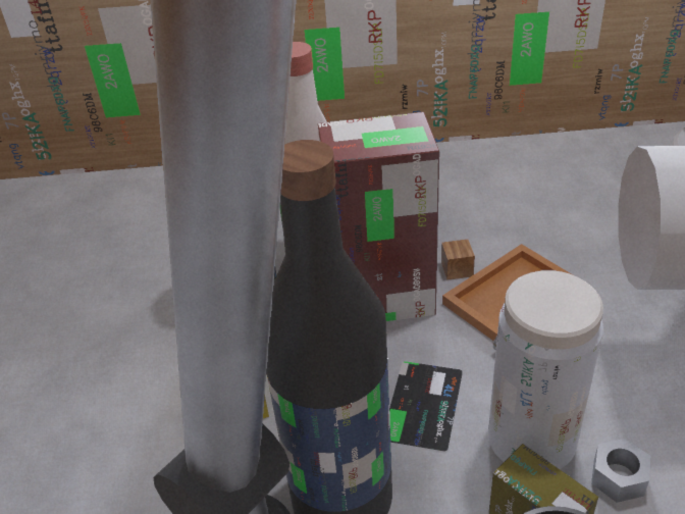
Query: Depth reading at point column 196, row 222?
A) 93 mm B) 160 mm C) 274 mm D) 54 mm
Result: C
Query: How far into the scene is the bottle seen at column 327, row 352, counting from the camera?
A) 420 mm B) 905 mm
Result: A
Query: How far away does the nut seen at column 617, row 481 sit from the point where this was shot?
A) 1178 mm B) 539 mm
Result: B
